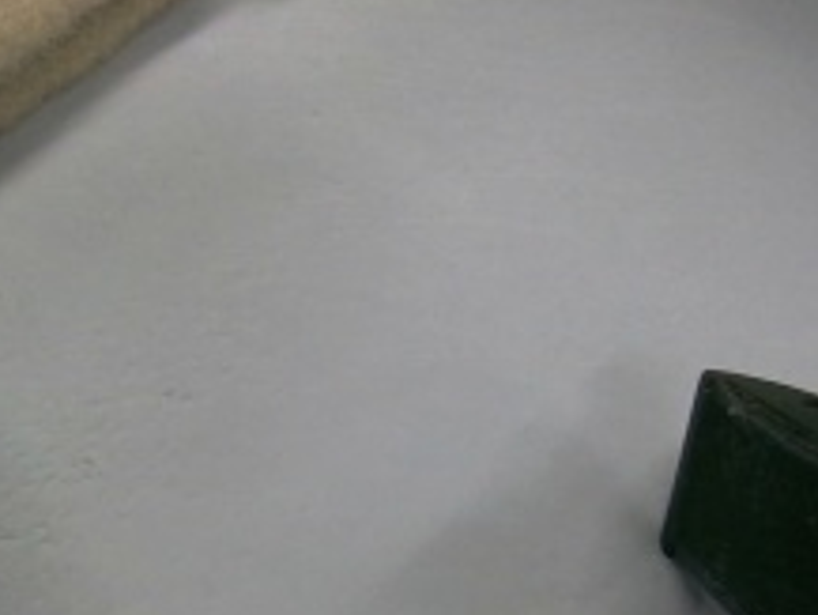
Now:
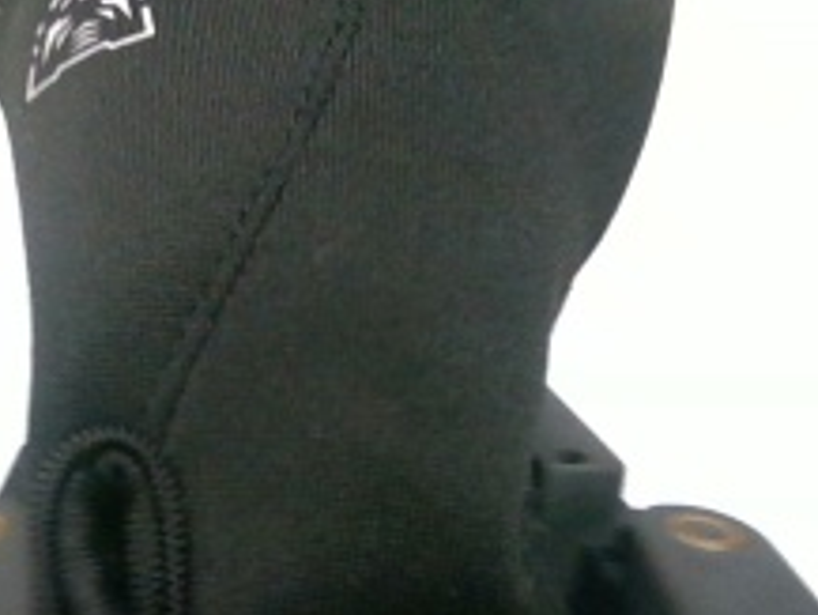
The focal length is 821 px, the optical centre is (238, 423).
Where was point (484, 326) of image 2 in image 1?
out of view
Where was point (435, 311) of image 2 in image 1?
out of view
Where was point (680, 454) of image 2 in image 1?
out of view
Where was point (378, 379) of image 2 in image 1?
out of view
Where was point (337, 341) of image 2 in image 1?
out of view
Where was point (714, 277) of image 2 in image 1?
out of view
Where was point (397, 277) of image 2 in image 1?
out of view
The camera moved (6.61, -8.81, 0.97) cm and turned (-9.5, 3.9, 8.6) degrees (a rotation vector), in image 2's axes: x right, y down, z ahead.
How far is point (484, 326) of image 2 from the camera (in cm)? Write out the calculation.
In image 1: out of view, so can't triangulate
Estimated depth ~ 7.9 cm
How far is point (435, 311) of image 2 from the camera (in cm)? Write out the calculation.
In image 1: out of view, so can't triangulate
Estimated depth ~ 7.8 cm
